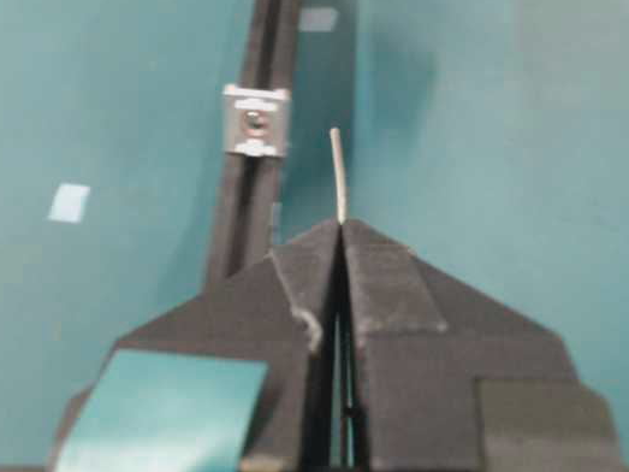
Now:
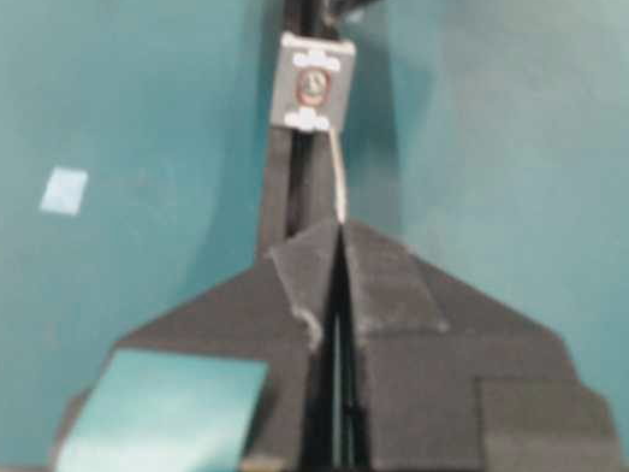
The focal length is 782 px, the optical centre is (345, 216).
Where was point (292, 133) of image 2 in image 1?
[244, 157]
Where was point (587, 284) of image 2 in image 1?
[502, 276]
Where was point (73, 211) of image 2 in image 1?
[75, 219]
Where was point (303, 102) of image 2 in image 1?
[249, 135]
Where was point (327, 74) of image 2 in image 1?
[265, 114]
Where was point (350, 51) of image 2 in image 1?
[282, 97]
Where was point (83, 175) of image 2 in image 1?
[84, 188]
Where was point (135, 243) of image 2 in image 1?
[123, 246]
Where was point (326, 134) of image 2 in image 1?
[273, 157]
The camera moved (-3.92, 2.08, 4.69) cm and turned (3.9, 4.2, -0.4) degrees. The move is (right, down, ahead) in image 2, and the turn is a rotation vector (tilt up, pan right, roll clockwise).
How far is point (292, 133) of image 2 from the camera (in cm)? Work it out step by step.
Match in image 1: (244, 157)
Lens distortion: small
Corrected for the turn = (244, 157) rotated by (-3.9, -4.2, 0.4) degrees = (186, 209)
Shift in x = 186 − 292 = -106 px
Pixels from centre = 186 − 345 = -159 px
Depth = (focal length × move right − pixels from centre × move ahead) ÷ shift = (782 × (-3.92) − (-159) × 4.69) ÷ (-106) = (-3065.44 − (-745.71)) ÷ (-106) = -2319.73 ÷ (-106) = 21.9 cm
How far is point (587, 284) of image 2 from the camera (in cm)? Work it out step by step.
Match in image 1: (502, 276)
Lens distortion: small
Corrected for the turn = (502, 276) rotated by (-3.9, -4.2, 0.4) degrees = (443, 330)
Shift in x = 443 − 587 = -144 px
Pixels from centre = 443 − 345 = 98 px
Depth = (focal length × move right − pixels from centre × move ahead) ÷ shift = (782 × (-3.92) − 98 × 4.69) ÷ (-144) = (-3065.44 − 459.62) ÷ (-144) = -3525.06 ÷ (-144) = 24.5 cm
